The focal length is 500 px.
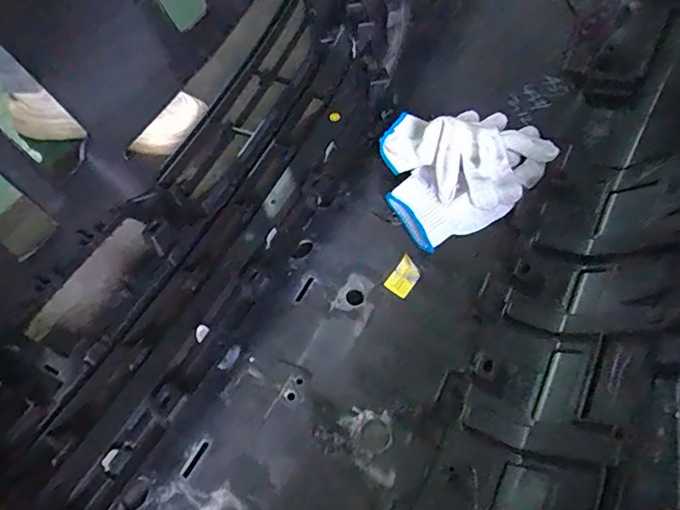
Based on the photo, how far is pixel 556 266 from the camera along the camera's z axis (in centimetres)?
51.5

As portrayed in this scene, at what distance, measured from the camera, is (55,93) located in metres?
0.49

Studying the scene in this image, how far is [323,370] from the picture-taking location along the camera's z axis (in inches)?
18.23

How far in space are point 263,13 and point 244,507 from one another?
0.61m

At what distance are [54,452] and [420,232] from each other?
1.258 ft

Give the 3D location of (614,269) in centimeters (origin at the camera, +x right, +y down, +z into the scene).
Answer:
(26.9, 1.4, 49.0)

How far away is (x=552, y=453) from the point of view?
40.3 centimetres

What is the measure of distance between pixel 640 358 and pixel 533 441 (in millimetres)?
111

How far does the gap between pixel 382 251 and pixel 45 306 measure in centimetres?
34.4

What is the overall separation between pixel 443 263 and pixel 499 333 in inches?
3.57

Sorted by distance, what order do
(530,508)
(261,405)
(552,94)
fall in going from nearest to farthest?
(530,508), (261,405), (552,94)

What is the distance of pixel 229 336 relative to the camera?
47.1cm

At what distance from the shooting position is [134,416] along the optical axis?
422 mm

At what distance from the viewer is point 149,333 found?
474 millimetres

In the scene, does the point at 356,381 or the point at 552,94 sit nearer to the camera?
the point at 356,381

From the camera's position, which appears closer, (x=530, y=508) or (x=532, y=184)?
(x=530, y=508)

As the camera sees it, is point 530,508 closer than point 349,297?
Yes

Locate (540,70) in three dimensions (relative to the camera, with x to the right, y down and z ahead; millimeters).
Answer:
(261, -240, 650)

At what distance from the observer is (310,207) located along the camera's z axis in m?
0.55

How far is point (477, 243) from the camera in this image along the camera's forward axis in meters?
0.54

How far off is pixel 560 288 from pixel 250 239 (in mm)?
317

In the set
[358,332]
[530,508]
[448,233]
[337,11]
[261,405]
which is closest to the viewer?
[530,508]

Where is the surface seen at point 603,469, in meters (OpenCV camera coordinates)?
(0.195, 0.159, 0.370)
